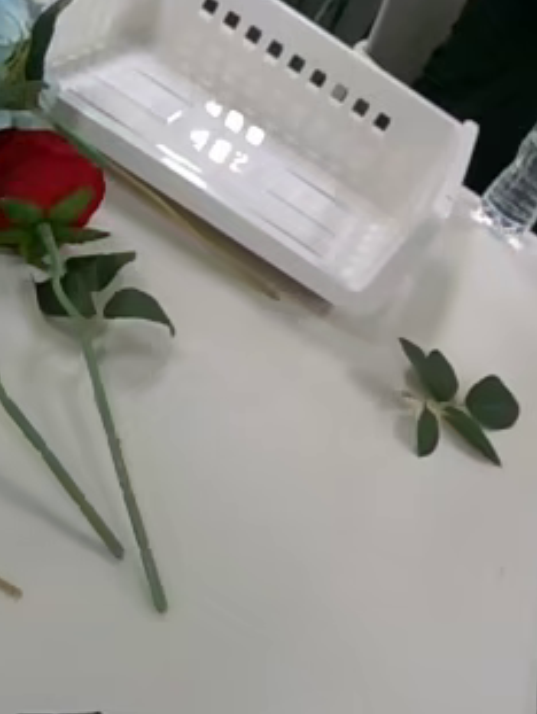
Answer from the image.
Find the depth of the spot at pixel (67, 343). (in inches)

around 21.6 in

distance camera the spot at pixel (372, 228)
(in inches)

around 32.5 in

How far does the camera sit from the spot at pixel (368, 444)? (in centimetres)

around 61.6 cm

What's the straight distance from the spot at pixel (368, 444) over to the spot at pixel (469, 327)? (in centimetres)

around 24.0 cm

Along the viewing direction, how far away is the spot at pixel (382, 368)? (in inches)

around 27.2 in

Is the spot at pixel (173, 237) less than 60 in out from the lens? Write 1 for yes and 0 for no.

1

